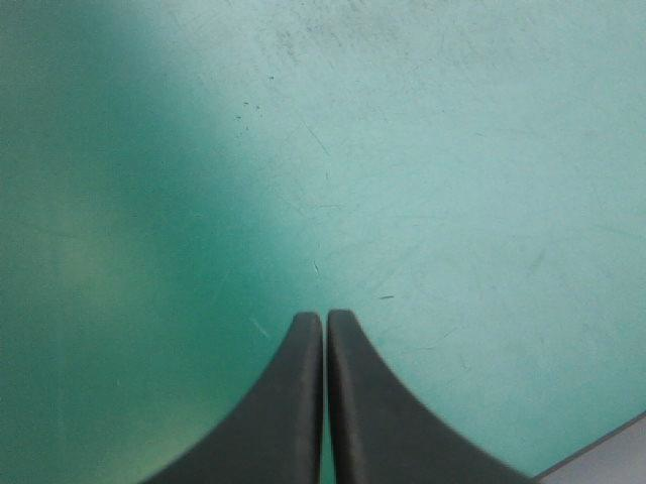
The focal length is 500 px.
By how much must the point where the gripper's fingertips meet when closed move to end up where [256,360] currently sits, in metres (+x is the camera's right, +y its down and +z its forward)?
(-0.042, 0.063, 0.209)

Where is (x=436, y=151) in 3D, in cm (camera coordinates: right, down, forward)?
(8.6, -4.8, 36.4)

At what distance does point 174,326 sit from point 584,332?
0.265m

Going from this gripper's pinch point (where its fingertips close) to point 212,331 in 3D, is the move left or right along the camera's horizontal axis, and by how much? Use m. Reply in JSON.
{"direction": "left", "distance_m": 0.074}

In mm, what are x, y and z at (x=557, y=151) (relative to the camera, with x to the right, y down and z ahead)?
(167, -46, 351)

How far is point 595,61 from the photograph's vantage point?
0.371m

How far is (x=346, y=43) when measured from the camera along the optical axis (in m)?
0.409

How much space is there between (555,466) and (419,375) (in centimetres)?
8.7

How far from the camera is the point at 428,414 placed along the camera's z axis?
0.246 ft

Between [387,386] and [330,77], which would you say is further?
[330,77]

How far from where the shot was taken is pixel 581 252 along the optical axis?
0.325 meters

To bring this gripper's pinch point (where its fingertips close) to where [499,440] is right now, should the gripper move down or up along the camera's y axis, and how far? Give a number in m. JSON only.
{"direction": "down", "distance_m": 0.099}

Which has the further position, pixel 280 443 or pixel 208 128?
pixel 208 128

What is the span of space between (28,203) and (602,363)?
0.420 metres

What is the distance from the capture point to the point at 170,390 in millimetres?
331

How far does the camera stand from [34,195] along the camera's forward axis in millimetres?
399

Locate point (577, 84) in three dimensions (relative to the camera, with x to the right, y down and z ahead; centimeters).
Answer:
(18.8, -9.7, 36.7)

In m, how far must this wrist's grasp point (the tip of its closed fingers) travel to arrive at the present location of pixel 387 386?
0.039

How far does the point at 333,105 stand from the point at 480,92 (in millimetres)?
111

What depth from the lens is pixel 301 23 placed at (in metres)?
0.422

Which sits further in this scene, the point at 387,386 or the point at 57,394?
the point at 57,394

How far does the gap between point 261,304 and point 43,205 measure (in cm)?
19.6

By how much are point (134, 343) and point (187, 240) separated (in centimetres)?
7.9

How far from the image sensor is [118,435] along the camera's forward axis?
1.068 feet

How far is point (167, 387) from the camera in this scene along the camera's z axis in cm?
33.2
